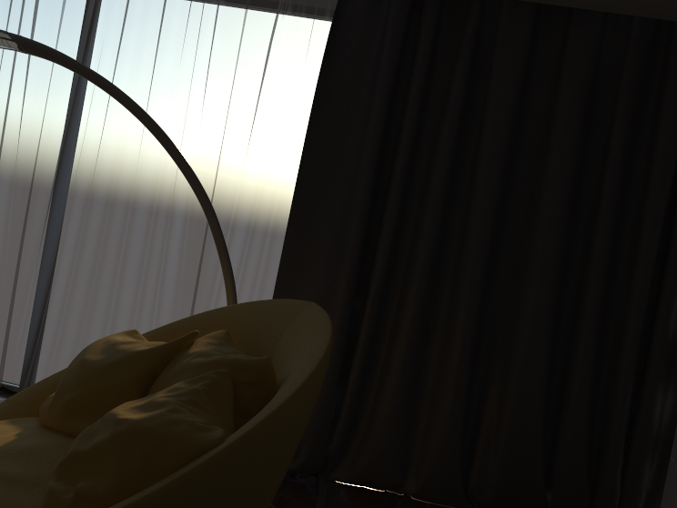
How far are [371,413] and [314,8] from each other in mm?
2247

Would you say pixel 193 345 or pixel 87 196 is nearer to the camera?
pixel 193 345

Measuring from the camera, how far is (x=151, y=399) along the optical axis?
2.18 meters

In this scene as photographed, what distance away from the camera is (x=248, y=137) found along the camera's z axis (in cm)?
459

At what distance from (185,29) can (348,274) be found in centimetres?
180

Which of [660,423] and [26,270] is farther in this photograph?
[26,270]

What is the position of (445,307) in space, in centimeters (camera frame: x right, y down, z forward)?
(54, 27, 403)

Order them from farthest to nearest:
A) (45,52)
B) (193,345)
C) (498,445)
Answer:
1. (498,445)
2. (45,52)
3. (193,345)

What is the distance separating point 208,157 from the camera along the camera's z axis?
460 centimetres

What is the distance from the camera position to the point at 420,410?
13.3ft

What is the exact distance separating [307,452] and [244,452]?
86.4 inches

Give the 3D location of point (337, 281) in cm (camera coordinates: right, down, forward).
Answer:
(-1, 14, 400)

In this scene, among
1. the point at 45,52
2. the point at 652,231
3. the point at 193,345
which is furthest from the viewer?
the point at 652,231

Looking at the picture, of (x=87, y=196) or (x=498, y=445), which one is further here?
(x=87, y=196)

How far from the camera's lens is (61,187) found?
4.73 m

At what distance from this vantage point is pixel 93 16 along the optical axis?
15.4ft

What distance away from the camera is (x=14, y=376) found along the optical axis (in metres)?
4.76

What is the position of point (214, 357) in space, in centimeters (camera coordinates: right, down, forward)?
(-38, 31, 244)

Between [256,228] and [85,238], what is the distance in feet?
3.29

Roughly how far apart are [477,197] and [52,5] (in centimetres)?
275

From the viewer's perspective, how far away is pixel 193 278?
15.0 feet

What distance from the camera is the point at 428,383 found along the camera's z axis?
4058mm

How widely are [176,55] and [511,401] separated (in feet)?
8.84
